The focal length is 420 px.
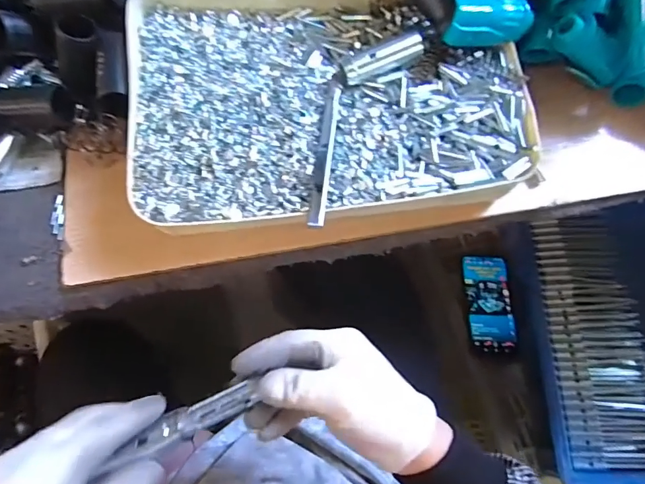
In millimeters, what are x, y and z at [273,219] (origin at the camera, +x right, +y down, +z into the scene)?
(-38, -16, 323)

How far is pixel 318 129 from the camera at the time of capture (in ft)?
1.120

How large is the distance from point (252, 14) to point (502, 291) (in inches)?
21.24

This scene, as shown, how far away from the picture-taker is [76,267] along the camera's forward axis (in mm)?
340

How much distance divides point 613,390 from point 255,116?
0.581 meters

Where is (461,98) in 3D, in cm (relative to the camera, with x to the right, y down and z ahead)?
(11.8, -12.1, 37.5)

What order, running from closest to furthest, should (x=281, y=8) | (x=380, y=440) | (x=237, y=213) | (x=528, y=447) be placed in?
(x=380, y=440) → (x=237, y=213) → (x=281, y=8) → (x=528, y=447)

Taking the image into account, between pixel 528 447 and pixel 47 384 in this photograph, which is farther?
pixel 528 447

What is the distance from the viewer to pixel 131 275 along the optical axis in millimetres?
342

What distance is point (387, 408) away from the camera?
28.6 cm

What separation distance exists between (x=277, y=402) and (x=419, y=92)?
0.279m

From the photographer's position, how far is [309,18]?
1.375ft

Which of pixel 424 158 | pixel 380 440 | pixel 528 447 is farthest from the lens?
pixel 528 447

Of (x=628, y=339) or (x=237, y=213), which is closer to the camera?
(x=237, y=213)

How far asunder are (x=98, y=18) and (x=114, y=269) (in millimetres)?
212

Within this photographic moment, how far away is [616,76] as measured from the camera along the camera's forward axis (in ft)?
1.392

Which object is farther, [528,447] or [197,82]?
[528,447]

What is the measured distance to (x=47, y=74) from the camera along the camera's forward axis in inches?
16.20

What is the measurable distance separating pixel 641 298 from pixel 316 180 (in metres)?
0.730

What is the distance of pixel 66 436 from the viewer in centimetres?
23.9

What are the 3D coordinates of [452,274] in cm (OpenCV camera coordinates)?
(20.9, 5.4, 69.7)

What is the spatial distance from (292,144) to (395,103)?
10.3 centimetres

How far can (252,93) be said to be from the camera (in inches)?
13.95
